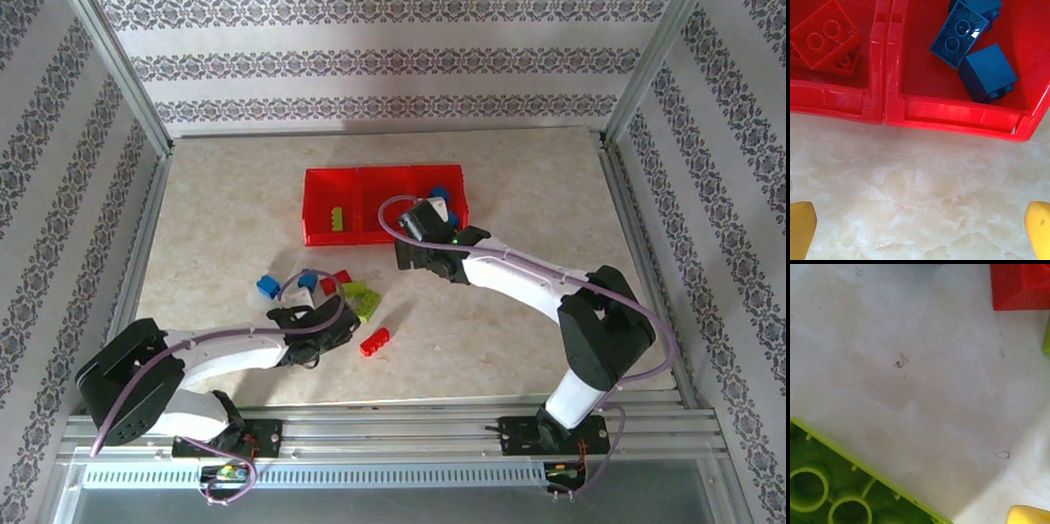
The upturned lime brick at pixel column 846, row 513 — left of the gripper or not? yes
